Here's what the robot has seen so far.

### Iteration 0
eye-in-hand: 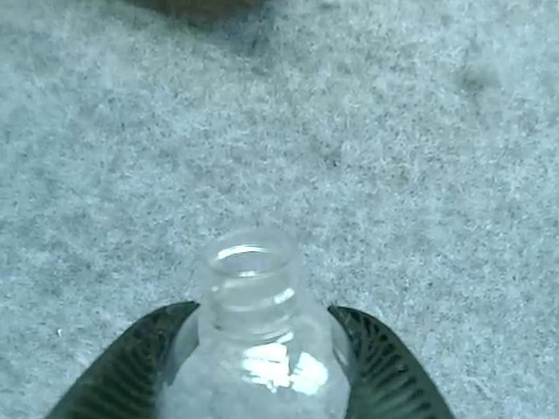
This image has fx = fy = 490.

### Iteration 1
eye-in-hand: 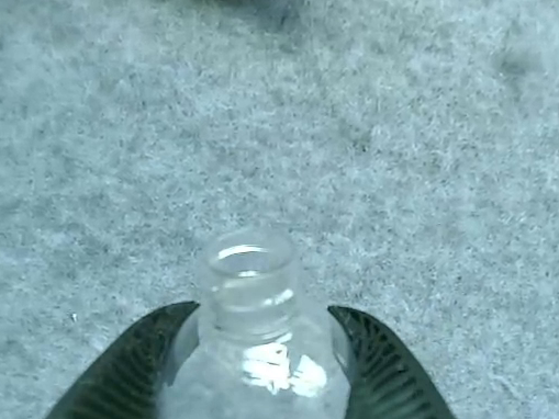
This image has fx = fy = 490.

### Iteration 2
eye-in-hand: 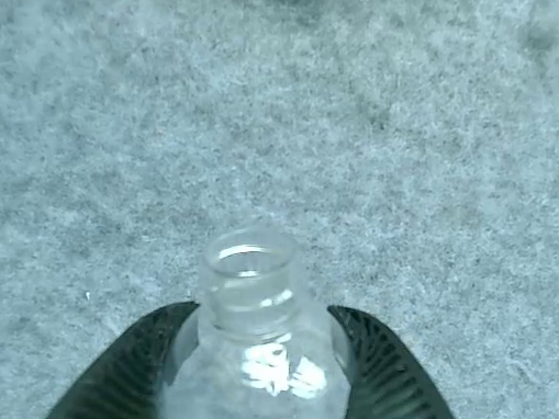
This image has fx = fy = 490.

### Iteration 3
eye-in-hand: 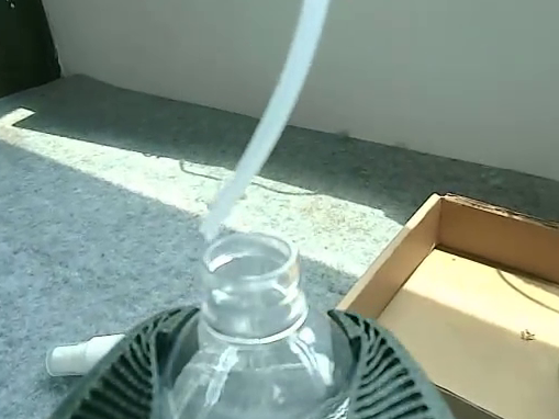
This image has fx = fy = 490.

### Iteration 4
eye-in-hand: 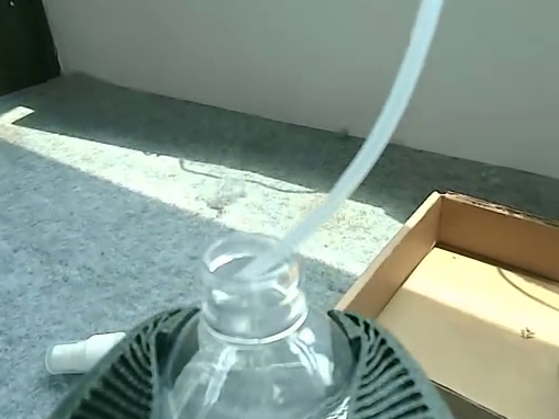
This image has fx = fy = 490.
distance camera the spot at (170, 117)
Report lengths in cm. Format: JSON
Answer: {"value_cm": 57.3}
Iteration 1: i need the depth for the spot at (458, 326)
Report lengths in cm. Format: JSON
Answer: {"value_cm": 18.7}
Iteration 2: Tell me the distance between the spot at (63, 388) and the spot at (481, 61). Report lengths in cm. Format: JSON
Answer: {"value_cm": 18.1}
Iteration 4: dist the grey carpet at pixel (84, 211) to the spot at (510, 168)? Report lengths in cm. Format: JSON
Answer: {"value_cm": 37.0}
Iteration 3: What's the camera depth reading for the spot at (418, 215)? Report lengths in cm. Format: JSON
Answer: {"value_cm": 31.9}
